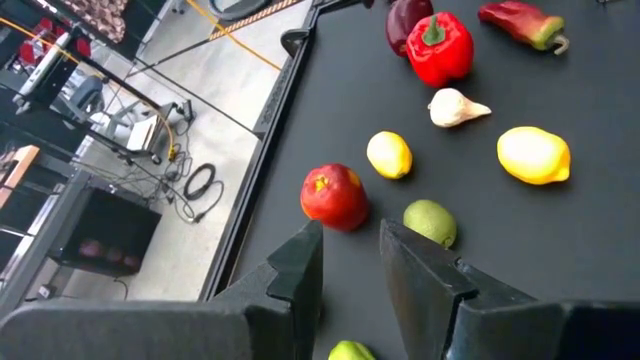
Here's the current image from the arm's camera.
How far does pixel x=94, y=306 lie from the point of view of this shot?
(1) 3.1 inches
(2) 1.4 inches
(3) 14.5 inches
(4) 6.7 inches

2

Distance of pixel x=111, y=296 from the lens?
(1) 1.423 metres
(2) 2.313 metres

2

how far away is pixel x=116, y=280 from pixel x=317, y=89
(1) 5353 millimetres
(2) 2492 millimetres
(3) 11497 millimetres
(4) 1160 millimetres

2

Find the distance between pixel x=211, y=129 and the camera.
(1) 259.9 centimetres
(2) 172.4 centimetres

1

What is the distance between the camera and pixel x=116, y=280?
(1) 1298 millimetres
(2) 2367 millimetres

2

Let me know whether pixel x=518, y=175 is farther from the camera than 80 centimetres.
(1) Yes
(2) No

2

